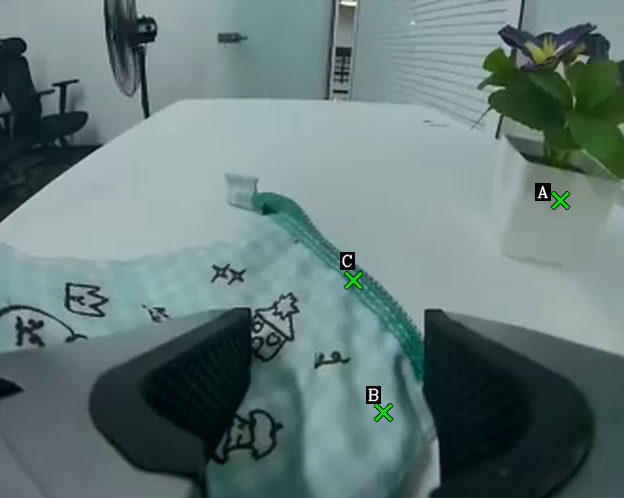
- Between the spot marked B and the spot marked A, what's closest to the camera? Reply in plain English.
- It looks like the spot marked B is nearer.
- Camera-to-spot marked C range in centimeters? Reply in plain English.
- It's about 13.3 centimetres away.
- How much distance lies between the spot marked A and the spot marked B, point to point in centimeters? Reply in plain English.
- Just about 14.0 centimetres.
